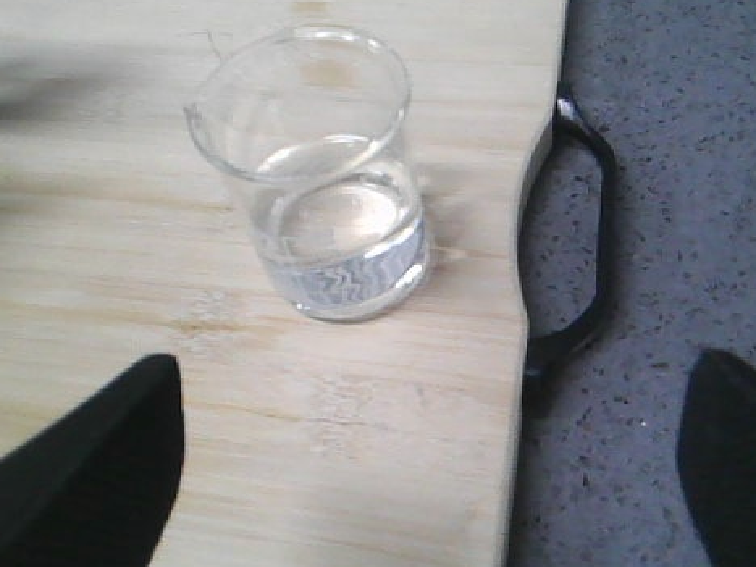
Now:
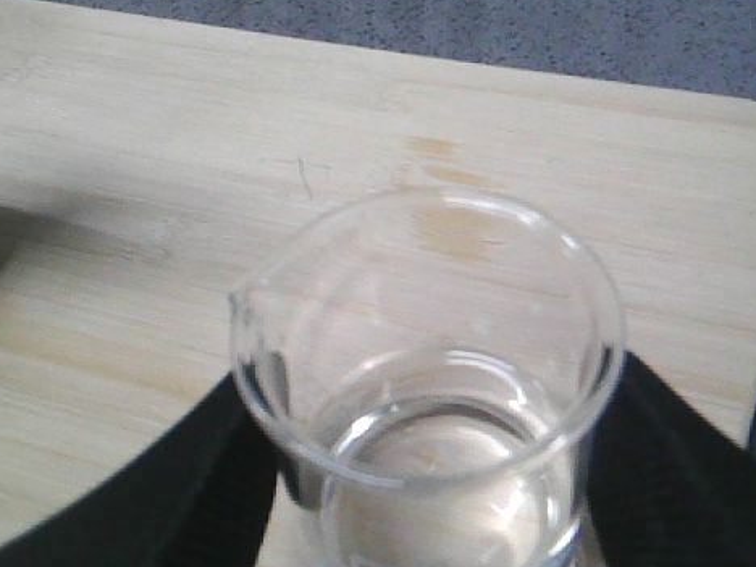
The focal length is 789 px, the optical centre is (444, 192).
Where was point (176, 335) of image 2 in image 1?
[138, 166]
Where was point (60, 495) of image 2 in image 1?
[82, 269]
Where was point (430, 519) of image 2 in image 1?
[296, 211]
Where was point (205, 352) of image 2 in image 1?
[167, 175]
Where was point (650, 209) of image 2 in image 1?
[472, 32]
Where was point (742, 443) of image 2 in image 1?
[520, 174]
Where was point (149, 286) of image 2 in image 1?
[111, 137]
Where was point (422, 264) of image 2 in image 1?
[280, 79]
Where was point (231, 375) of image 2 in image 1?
on the gripper
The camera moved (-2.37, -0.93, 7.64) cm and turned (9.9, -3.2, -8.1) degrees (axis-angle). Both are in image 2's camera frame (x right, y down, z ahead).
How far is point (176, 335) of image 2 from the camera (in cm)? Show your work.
Same point in image 1: (138, 166)
Lens distortion: small
Corrected for the turn = (138, 166) rotated by (-9.9, 3.2, 8.1) degrees = (183, 262)
Shift in y = 262 − 335 = -73 px
Pixels from centre = 262 − 192 = 70 px
Depth = (focal length × move down − pixels from centre × move ahead) / shift = (789 × (-0.93) − 70 × 7.64) / (-73) = (-733.77 − 534.8) / (-73) = -1268.57 / (-73) = 17.4 cm
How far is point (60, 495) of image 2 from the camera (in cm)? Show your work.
Same point in image 1: (82, 269)
Lens distortion: small
Corrected for the turn = (82, 269) rotated by (-9.9, 3.2, 8.1) degrees = (108, 357)
Shift in y = 357 − 495 = -138 px
Pixels from centre = 357 − 192 = 165 px
Depth = (focal length × move down − pixels from centre × move ahead) / shift = (789 × (-0.93) − 165 × 7.64) / (-138) = (-733.77 − 1260.6) / (-138) = -1994.37 / (-138) = 14.5 cm
